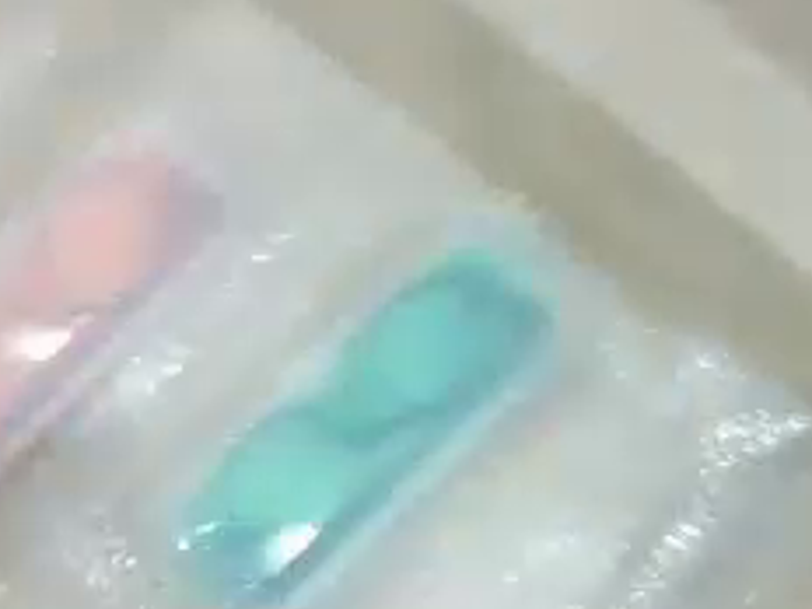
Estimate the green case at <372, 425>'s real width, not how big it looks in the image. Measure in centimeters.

~4.7 centimeters

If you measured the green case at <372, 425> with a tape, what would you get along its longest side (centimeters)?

~15.7 centimeters

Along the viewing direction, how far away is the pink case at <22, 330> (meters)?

~0.427 meters

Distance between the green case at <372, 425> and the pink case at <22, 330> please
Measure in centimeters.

~13.2 centimeters

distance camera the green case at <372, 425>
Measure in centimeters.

~45.3 centimeters

